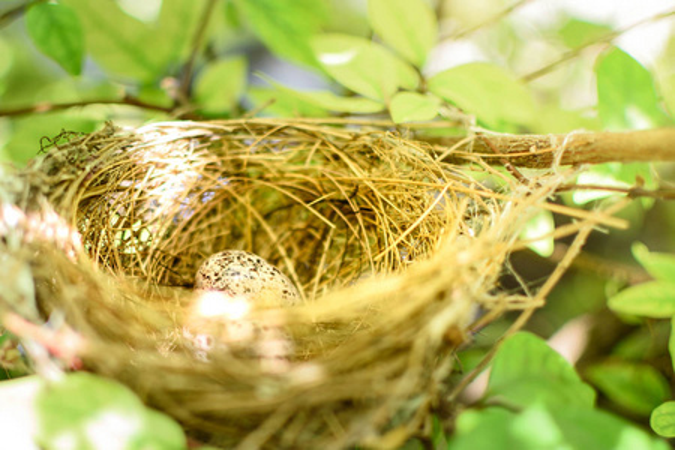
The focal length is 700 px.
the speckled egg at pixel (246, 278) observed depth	138 mm
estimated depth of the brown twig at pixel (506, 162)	126 mm
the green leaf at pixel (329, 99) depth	126 mm
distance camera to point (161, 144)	137 mm
